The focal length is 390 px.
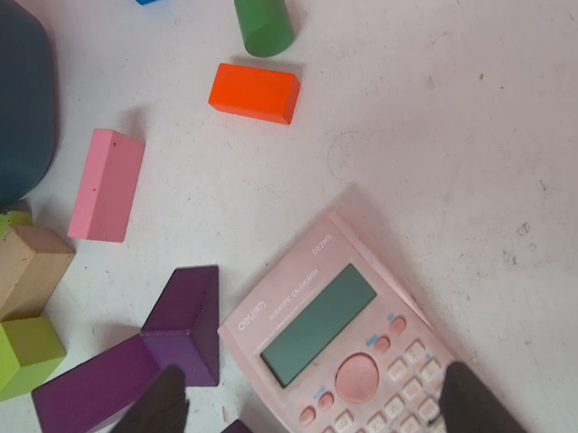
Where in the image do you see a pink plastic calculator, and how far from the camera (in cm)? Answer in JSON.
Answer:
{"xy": [316, 323], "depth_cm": 19.4}

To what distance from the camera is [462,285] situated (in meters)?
0.189

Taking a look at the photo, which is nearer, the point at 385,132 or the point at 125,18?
the point at 385,132

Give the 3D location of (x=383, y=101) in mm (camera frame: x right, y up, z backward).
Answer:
(53, 61, -210)

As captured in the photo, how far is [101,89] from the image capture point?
27.8 centimetres

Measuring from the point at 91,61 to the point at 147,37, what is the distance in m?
0.048

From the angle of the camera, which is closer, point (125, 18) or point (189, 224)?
point (189, 224)

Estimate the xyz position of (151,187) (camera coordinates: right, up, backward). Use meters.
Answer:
(-0.087, 0.019, -0.254)

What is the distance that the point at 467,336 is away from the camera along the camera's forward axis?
7.33 inches

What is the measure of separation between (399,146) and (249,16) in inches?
4.31

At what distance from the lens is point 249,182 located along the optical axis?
0.761 feet

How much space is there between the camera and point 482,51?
0.195m

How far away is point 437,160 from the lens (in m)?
0.198

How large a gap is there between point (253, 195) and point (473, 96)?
13.2cm

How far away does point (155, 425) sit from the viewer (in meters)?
0.084

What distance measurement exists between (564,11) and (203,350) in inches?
9.82

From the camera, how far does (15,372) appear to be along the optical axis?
233 mm

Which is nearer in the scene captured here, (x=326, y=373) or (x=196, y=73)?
(x=326, y=373)
